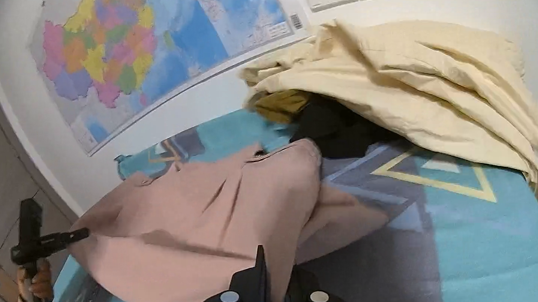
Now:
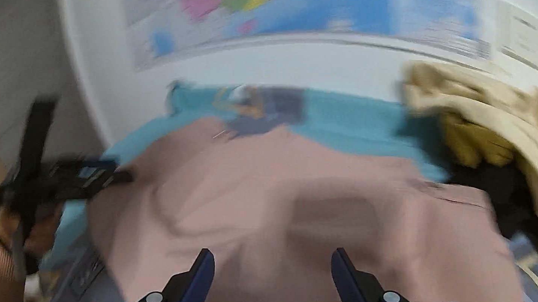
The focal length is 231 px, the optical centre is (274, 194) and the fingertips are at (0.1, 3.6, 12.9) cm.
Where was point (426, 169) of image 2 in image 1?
[276, 143]
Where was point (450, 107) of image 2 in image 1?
[258, 92]
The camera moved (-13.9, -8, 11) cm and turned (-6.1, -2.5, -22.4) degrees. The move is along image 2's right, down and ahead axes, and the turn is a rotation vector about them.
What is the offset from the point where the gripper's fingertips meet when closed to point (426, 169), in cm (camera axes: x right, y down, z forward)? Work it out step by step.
Same point in image 1: (276, 143)
Lens distortion: too large to triangulate
Depth ≈ 26.6 cm
Right of the camera ≈ 20.8 cm
Down from the camera ≈ -3.4 cm
Offset = (right, down, depth) - fingertips = (20.8, -3.4, 26.6) - (0.1, 3.6, 12.9) = (20.7, -7.0, 13.7) cm
Between the fingers? no
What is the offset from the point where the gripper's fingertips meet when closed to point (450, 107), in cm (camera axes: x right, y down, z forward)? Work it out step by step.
Same point in image 1: (258, 92)
Lens distortion: too large to triangulate
Depth ≈ 19.3 cm
Right of the camera ≈ 20.2 cm
Down from the camera ≈ -10.0 cm
Offset = (right, down, depth) - fingertips = (20.2, -10.0, 19.3) - (0.1, 3.6, 12.9) = (20.1, -13.6, 6.4) cm
Between the fingers? no
